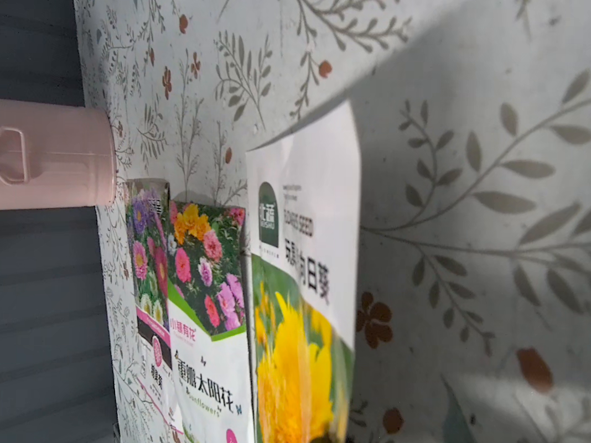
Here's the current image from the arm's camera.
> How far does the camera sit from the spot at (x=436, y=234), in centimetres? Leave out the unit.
9.3
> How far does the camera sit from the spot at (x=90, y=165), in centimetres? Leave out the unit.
36.1
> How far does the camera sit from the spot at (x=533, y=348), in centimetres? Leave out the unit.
7.4
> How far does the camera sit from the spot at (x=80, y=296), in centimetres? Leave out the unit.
52.4
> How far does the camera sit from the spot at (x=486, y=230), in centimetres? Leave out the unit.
8.2
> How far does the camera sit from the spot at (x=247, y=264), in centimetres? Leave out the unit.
17.3
